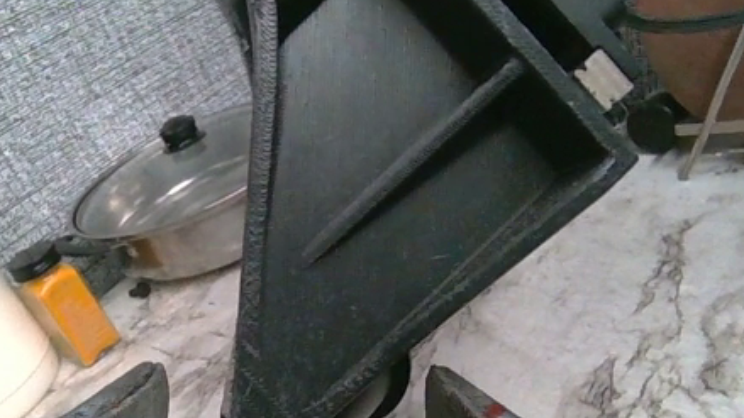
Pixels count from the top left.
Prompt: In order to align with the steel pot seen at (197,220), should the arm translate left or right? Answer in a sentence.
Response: Relative to my fingers, the steel pot seen at (197,220) is on my left.

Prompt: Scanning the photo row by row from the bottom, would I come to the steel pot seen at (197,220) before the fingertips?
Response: No.

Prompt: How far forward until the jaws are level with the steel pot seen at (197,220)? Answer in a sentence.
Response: The axial distance from the jaws to the steel pot seen at (197,220) is 330 mm.

